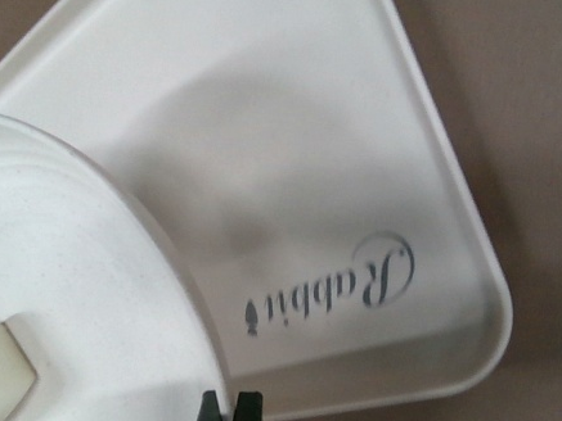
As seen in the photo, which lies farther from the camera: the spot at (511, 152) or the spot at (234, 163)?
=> the spot at (234, 163)
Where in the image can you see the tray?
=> (275, 121)
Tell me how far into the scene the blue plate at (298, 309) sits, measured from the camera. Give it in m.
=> no blue plate in this image
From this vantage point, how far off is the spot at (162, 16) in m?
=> 0.226 m
